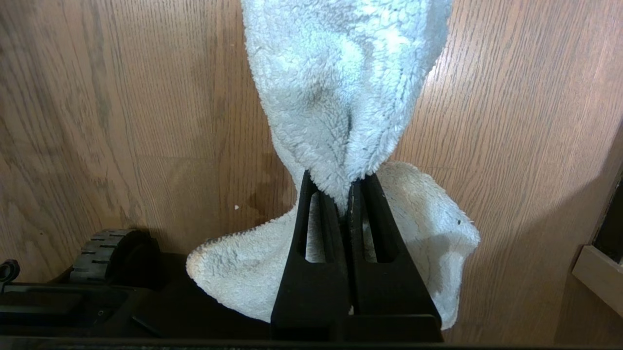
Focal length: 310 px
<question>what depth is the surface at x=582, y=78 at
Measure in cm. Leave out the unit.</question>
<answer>42.0</answer>
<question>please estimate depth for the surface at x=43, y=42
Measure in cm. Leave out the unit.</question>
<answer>44.8</answer>
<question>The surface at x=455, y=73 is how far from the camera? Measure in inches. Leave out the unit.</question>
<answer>16.6</answer>
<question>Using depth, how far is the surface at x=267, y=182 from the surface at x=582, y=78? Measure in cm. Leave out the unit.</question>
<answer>47.1</answer>
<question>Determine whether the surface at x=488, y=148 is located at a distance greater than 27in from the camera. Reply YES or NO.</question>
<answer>NO.</answer>
